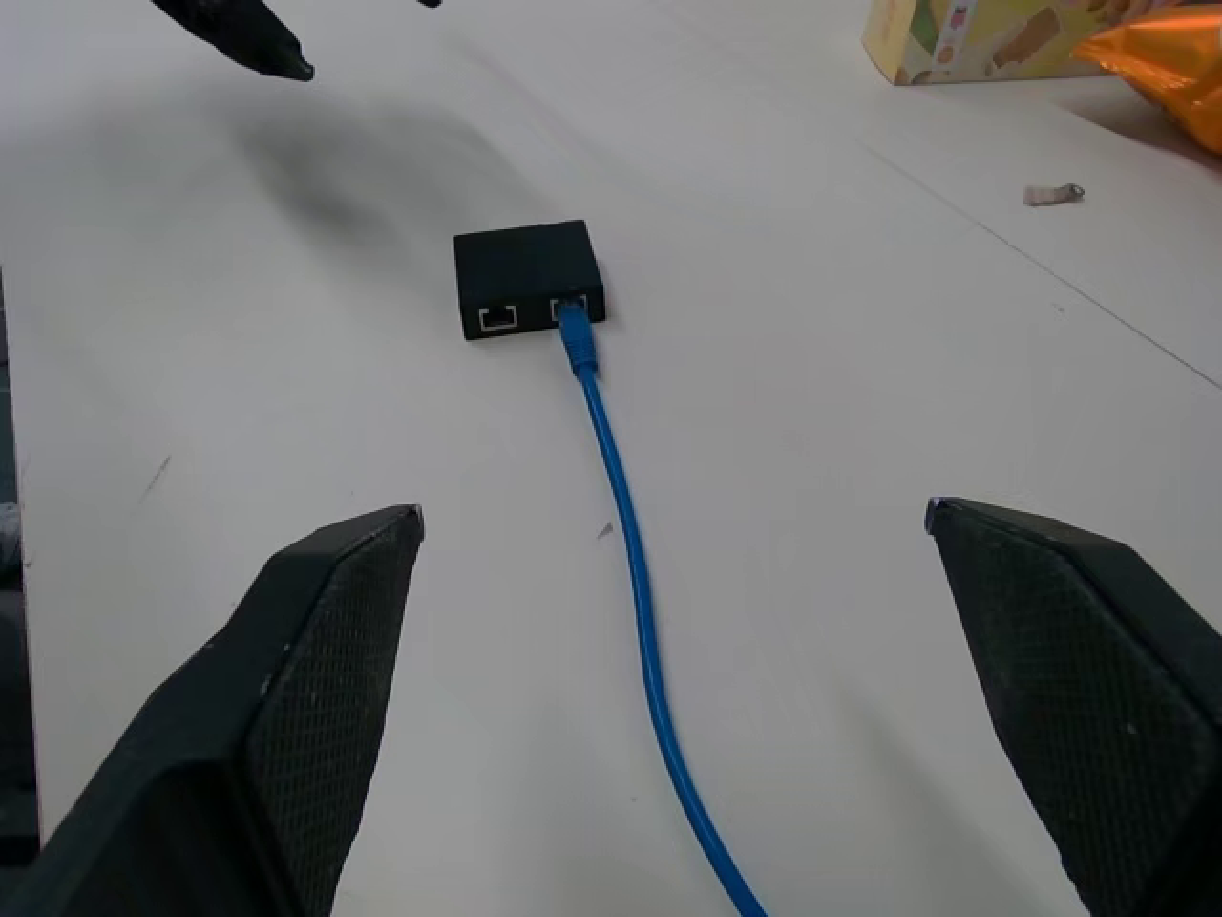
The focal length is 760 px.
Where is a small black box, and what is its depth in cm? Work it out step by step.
Position in the image: (516, 272)
Edges: (459, 288), (597, 268)
Size in pixels = sqrt((597 - 459)^2 + (288 - 268)^2) = 139 px
Physical size: about 5.3 cm
Depth = focal length * physical size / size in pixels = 760 * 5.3 / 139 = 29.0 cm
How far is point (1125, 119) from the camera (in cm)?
40.7
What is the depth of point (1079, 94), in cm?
42.5
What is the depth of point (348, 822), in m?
0.074
